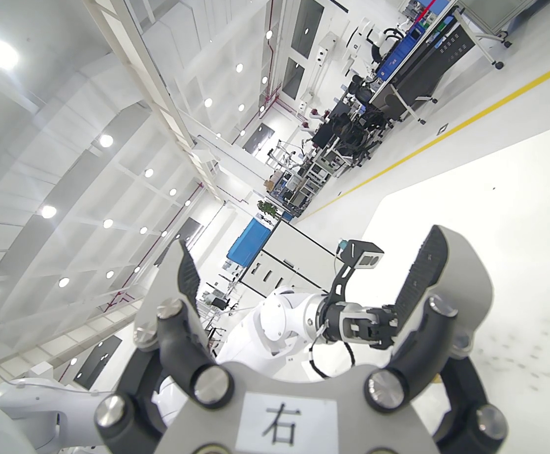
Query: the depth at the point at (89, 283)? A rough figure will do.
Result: Around 6.0 m.
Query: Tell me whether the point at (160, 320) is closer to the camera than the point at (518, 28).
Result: Yes.
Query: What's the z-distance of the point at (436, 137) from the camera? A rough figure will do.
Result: Around 2.4 m.
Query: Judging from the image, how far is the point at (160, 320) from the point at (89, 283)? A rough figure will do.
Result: Around 7.6 m.
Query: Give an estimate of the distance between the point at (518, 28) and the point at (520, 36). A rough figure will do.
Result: Around 0.2 m.
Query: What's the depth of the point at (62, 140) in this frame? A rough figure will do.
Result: Around 3.4 m.
